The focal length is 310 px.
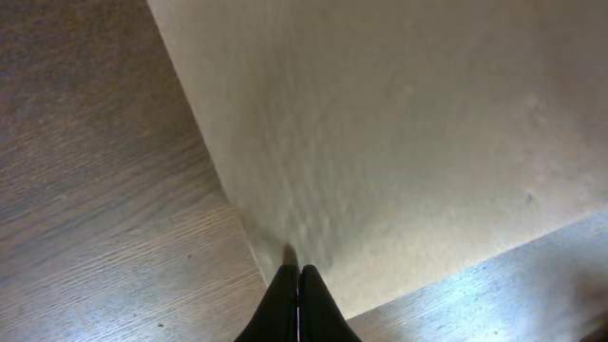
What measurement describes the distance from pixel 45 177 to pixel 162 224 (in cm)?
6.5

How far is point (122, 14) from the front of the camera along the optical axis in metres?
0.155

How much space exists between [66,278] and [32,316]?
30mm

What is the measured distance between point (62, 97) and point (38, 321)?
0.443 feet

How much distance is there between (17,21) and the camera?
14.6 centimetres

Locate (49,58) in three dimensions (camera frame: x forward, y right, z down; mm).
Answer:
(152, -128, -57)

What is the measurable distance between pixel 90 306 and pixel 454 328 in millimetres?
281

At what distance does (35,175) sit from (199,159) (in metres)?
0.085

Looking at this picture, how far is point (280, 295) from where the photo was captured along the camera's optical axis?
7.1 centimetres

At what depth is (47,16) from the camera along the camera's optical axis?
0.486 feet

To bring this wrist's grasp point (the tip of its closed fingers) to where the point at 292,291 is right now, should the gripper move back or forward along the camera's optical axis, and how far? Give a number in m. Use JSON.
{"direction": "back", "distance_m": 0.020}

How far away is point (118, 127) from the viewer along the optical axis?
0.549 ft

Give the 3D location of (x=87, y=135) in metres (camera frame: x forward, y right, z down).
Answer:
(0.165, -0.117, -0.020)

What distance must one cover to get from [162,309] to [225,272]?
0.047 meters

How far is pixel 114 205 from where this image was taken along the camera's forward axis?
0.580 ft

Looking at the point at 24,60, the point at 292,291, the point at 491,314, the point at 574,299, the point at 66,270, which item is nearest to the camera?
the point at 292,291

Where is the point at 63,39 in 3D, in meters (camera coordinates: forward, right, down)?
(0.152, -0.120, -0.066)

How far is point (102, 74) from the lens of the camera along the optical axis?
159 mm

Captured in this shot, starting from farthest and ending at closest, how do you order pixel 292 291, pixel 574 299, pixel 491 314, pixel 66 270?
pixel 574 299
pixel 491 314
pixel 66 270
pixel 292 291

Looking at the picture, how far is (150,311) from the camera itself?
0.649 ft

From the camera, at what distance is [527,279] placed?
0.903ft

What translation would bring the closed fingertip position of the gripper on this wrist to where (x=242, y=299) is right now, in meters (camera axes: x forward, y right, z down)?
(0.117, -0.042, 0.054)

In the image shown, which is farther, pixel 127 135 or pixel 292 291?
pixel 127 135

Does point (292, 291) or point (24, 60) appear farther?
point (24, 60)

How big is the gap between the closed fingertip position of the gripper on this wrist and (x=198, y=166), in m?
0.113

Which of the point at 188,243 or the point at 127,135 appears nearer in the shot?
the point at 127,135

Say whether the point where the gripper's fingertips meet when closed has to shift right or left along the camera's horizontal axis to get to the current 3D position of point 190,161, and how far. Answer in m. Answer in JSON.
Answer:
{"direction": "left", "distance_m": 0.066}
